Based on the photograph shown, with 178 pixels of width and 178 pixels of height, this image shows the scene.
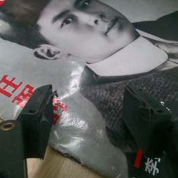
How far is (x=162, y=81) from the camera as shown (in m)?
0.134

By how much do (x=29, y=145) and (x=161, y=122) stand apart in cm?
5.7

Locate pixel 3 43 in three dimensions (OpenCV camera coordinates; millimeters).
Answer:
(-78, -42, 139)

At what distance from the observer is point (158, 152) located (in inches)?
2.93

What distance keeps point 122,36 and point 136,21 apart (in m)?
0.029

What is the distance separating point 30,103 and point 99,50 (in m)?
0.090

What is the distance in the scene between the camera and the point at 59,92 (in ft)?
0.387

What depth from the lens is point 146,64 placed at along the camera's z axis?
0.143m

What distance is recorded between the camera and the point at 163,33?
16.8 centimetres

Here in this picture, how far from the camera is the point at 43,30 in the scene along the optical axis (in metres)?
0.151

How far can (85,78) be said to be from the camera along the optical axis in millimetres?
128

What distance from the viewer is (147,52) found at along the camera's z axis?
0.151 meters

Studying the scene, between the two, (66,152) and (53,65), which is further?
(53,65)

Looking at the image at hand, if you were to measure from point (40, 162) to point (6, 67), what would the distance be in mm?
79

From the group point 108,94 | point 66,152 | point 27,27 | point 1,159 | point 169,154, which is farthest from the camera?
point 27,27

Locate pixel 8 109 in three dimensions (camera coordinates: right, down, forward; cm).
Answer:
(-5.6, 1.4, 10.5)

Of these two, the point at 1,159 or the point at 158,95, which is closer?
the point at 1,159
